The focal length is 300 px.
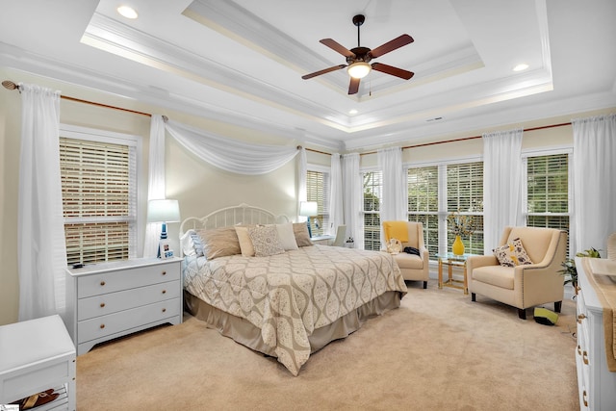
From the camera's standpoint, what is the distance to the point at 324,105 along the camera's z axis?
471 cm

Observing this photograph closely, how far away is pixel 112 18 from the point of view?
260cm

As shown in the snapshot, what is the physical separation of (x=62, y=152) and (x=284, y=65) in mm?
2511

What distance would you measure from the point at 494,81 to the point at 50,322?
210 inches

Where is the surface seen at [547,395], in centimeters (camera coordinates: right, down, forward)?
(166, 131, 204)

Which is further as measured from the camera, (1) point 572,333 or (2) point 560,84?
(2) point 560,84

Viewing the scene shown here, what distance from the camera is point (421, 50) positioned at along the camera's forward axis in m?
3.41

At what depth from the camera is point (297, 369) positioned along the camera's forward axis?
2.29 meters

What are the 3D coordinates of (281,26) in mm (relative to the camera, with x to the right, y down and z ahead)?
(-266, -1799, 2969)

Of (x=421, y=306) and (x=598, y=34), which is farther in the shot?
(x=421, y=306)

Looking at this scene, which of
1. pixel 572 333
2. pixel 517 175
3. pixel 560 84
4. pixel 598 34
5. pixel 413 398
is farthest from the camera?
pixel 517 175

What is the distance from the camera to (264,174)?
16.3 ft

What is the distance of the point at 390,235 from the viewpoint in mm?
5188

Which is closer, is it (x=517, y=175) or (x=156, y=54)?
(x=156, y=54)

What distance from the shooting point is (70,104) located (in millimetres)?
3043

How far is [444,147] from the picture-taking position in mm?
5152

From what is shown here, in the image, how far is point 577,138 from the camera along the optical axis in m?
3.89

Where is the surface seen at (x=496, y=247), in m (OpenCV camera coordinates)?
(2.77, 0.62, 4.35)

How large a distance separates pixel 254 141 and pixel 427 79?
106 inches

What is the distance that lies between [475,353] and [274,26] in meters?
3.62

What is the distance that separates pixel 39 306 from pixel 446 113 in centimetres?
549

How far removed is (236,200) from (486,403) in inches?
148

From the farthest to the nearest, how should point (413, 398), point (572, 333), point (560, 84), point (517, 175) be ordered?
point (517, 175) > point (560, 84) > point (572, 333) > point (413, 398)
